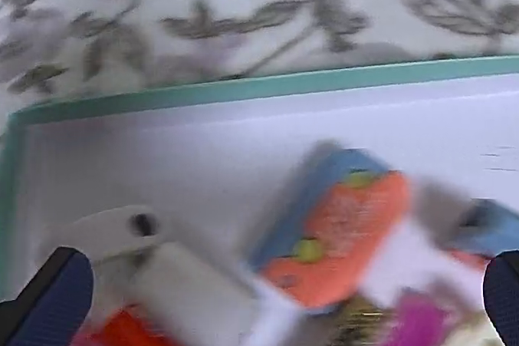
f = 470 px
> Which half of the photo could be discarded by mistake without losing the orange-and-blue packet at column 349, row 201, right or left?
Left
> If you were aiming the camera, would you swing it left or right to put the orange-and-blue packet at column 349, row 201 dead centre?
Right
